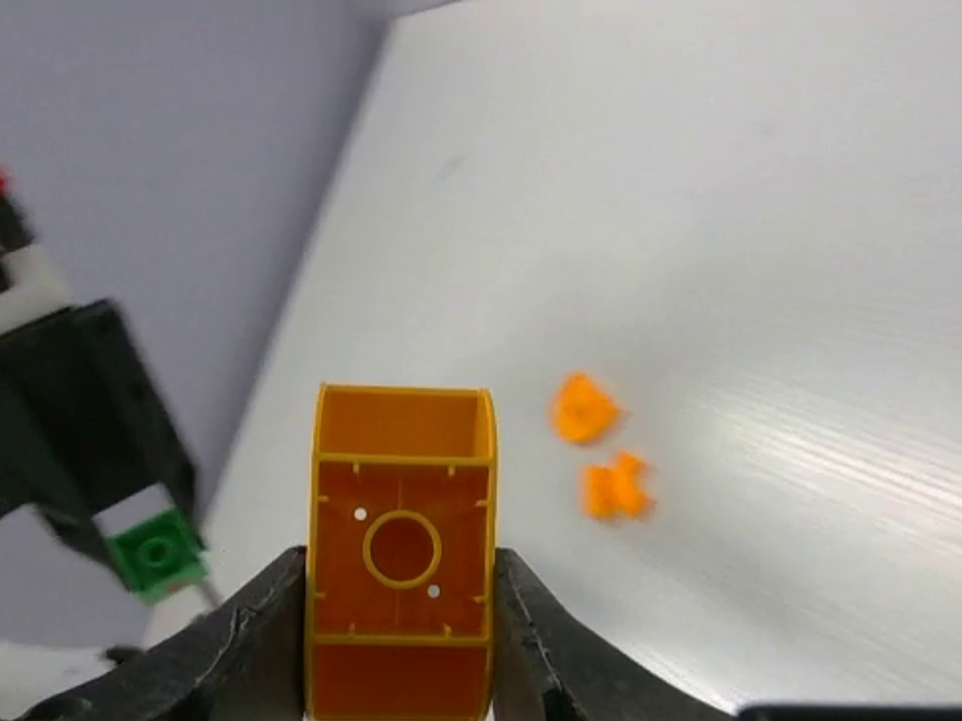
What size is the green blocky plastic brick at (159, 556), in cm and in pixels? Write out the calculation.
Real span ≈ 3.7 cm
Edges: (121, 576), (199, 537)
Span in pixels = √((199 − 121)² + (576 − 537)²) = 87 px
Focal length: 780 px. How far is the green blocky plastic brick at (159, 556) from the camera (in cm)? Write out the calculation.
Depth = focal length × real span / span in pixels = 780 × 3.7 / 87 = 33.2 cm
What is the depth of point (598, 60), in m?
0.586
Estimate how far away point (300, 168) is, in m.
0.941
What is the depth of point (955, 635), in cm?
31.9
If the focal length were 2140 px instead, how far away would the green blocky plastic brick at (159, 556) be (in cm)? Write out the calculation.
Depth = focal length × real span / span in pixels = 2140 × 3.7 / 87 = 91.0 cm
